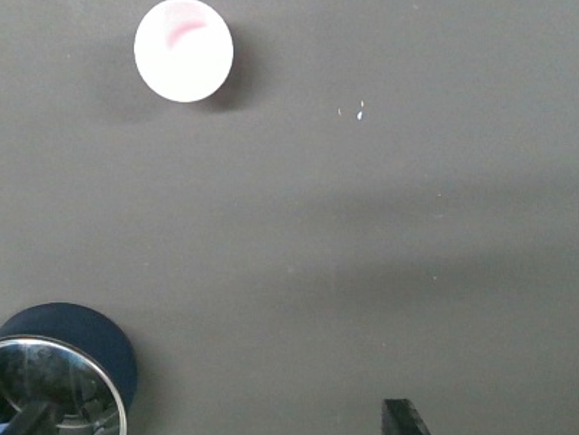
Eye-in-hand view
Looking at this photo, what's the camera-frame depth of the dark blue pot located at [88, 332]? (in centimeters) 52.9
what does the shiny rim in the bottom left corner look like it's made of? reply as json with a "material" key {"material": "metal"}
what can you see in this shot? a round white object with a pinkish mark, a dark blue round container with a shiny rim, some tiny white specks, and dark gripper tips at the bottom edge, all over a grey surface.
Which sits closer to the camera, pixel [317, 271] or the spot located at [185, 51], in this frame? spot located at [185, 51]
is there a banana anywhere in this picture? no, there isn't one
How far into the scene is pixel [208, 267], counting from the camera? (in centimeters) 55.8
